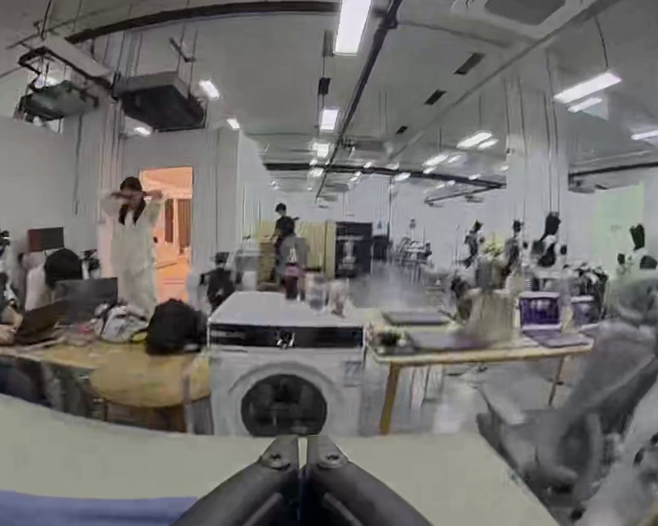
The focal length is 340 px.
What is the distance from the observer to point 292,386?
3.987 ft

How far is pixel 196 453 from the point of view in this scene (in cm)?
79.1

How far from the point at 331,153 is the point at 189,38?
4208mm

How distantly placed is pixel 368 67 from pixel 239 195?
3273 mm

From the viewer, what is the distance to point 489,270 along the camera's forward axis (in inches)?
213.70

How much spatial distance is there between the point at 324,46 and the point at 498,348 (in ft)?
23.031

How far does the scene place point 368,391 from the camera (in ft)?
4.086

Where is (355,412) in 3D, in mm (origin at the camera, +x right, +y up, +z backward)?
(114, -585, -1234)

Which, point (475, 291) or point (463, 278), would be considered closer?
point (475, 291)

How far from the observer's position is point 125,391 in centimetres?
128.4

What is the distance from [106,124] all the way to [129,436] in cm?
603.8

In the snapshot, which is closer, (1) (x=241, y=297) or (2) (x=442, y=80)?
(1) (x=241, y=297)

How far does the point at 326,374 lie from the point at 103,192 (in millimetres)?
5725

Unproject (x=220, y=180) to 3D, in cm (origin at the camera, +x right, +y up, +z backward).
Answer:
(-194.6, 152.8, -578.0)

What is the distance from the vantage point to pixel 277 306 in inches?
56.77

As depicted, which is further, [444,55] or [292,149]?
[292,149]

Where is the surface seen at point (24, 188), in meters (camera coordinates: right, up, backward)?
(-4.634, 1.307, -3.676)

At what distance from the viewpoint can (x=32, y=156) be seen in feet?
12.513

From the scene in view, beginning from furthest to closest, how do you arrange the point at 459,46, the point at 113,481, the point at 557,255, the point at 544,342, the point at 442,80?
the point at 442,80 > the point at 459,46 > the point at 557,255 > the point at 544,342 > the point at 113,481

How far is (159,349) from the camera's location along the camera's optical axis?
1086 mm

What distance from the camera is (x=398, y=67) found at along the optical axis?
6869 mm

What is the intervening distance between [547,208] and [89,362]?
6.689 metres

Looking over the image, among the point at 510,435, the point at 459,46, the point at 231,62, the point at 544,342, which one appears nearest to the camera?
the point at 510,435
